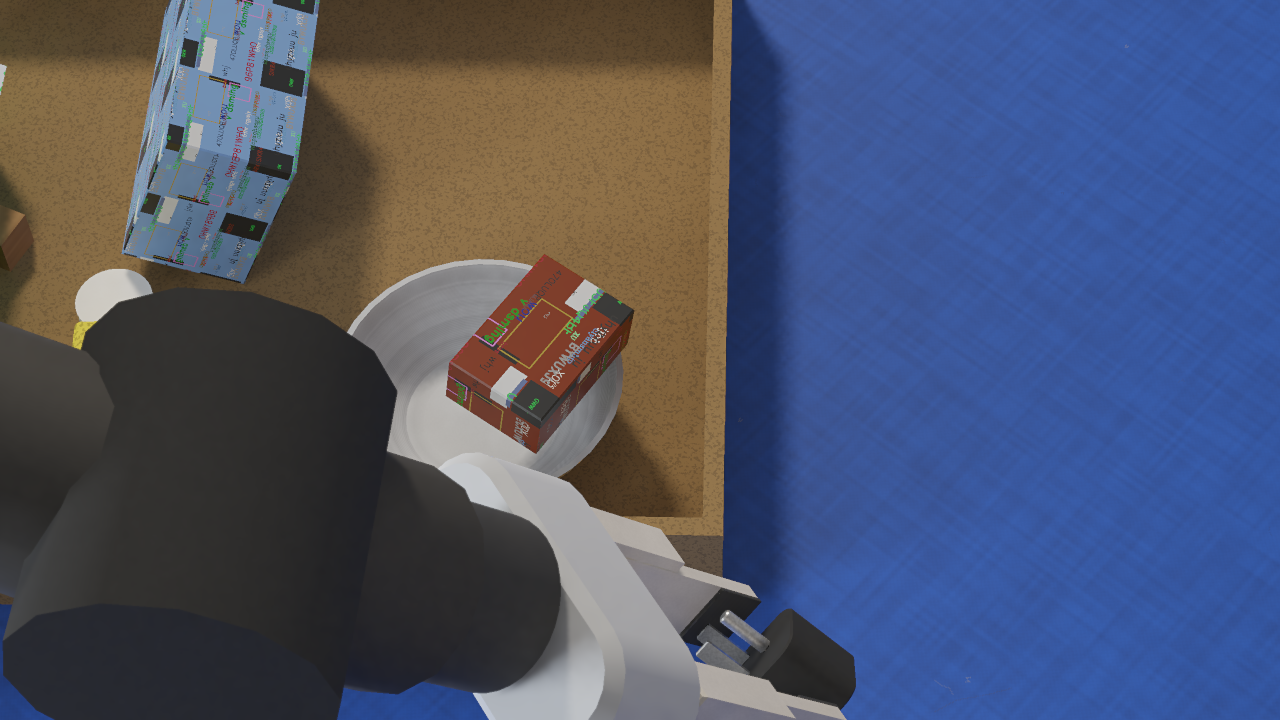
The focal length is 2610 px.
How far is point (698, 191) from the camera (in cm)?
135.2
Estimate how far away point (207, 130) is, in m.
1.242
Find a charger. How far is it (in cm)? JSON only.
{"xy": [784, 657], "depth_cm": 82.5}
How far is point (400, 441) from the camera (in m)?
1.260
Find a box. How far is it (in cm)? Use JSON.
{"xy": [539, 353], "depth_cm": 120.6}
